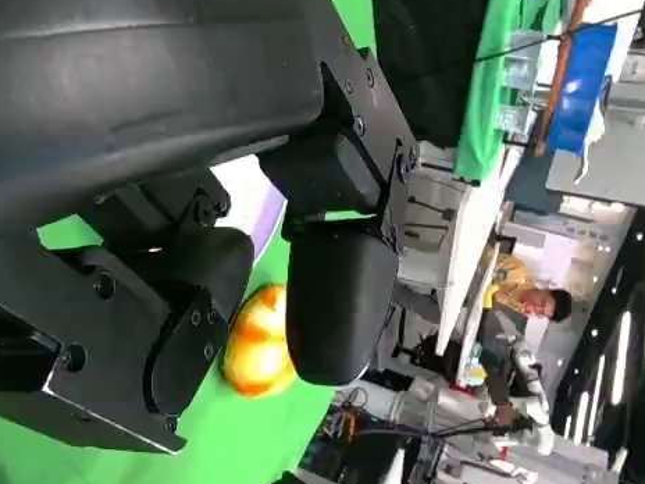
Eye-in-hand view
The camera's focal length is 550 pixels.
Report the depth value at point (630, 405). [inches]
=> 203.9 in, roughly.
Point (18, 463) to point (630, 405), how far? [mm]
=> Best guess: 6020 mm.
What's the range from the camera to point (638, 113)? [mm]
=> Depth: 1423 mm.
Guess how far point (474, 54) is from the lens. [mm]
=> Its depth is about 947 mm.
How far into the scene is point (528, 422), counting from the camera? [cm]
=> I'd say 247.3 cm.
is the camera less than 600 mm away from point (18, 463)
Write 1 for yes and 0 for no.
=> 1
